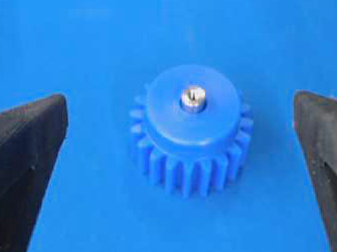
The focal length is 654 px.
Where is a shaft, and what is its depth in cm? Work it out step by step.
Pixel: (192, 95)
Edges: (180, 99), (205, 99)
Span in pixels = 205 − 180 = 25 px
Physical span ≈ 1.3 cm
Depth = focal length × physical span / span in pixels = 654 × 1.3 / 25 = 34.0 cm
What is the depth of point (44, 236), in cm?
33.1
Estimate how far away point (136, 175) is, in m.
0.353
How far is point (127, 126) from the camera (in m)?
0.371
